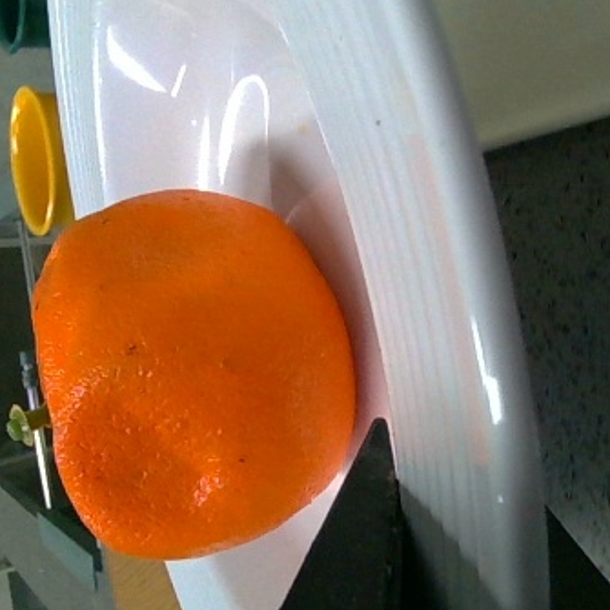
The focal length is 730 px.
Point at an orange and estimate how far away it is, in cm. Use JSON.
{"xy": [195, 355], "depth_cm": 12.6}
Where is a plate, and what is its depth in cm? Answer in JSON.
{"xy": [248, 51], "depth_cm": 16.5}
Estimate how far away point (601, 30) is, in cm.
16.6
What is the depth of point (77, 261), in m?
0.135
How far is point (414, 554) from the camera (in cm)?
7.8
